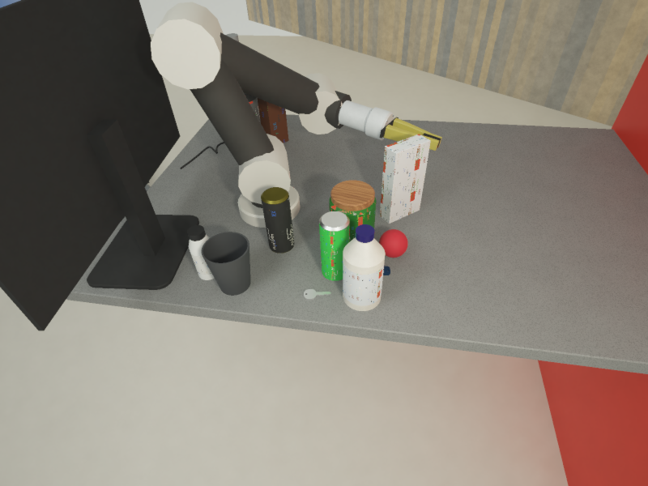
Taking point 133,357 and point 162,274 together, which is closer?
point 162,274

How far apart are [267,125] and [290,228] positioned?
442mm

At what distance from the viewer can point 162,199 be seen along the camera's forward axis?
981 millimetres

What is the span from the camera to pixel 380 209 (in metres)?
0.892

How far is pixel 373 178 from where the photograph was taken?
3.340 feet

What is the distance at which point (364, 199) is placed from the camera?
28.31 inches

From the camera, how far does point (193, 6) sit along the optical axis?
26.56 inches

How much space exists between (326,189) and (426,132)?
270 mm

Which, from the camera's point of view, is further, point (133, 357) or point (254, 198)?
point (133, 357)

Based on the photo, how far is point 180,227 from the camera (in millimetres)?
884

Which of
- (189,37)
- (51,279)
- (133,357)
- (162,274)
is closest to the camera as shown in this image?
(51,279)

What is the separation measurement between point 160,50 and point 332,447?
1.248 metres

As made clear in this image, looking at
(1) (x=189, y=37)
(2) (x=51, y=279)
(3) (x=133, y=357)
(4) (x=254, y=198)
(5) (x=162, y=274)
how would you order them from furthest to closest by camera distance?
1. (3) (x=133, y=357)
2. (4) (x=254, y=198)
3. (5) (x=162, y=274)
4. (1) (x=189, y=37)
5. (2) (x=51, y=279)

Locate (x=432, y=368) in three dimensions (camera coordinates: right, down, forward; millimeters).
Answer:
(420, 482, 1538)

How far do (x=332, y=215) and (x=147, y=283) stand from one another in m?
0.380

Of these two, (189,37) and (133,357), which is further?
(133,357)

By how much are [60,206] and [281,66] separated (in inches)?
19.42

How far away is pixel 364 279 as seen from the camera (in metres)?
0.652

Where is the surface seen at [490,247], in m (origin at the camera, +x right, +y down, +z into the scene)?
(0.341, 0.009, 0.818)

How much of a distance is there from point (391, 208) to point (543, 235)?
323 mm

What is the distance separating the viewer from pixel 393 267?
2.577 feet

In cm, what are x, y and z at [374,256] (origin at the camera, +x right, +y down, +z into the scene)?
(8.1, 2.1, 63.6)

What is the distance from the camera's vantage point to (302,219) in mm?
905
